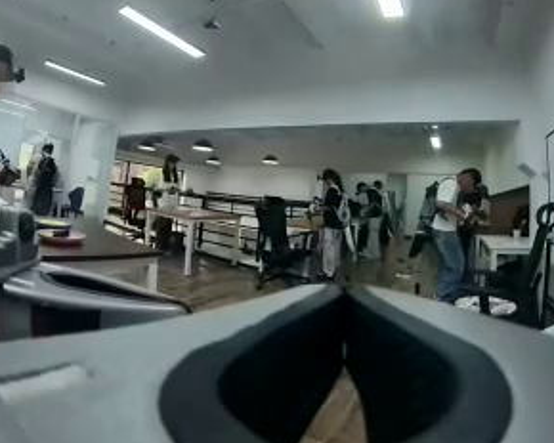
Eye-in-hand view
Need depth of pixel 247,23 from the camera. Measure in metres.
3.687 m or so.
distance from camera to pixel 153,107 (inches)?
The camera is 233.8 in from pixel 153,107.
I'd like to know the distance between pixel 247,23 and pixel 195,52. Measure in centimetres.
approx 91.2 cm
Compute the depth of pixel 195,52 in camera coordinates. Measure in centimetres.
357.5 cm, roughly.
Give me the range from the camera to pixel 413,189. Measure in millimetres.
Roughly 5076 mm.
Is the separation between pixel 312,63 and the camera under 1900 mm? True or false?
false
